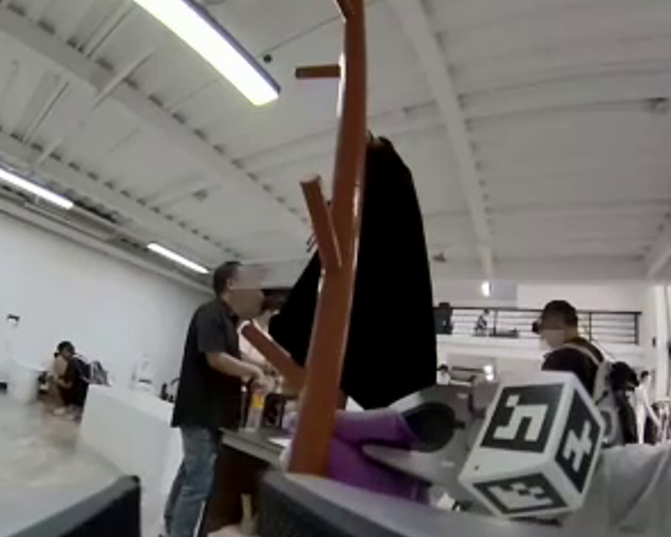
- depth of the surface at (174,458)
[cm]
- I'd say 197.4 cm.
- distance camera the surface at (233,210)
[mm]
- 3859 mm or so.
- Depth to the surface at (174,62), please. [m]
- 1.925 m.
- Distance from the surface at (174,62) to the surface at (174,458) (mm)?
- About 2713 mm.
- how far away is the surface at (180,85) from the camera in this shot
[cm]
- Maybe 211.0 cm.
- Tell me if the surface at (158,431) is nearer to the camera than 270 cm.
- Yes
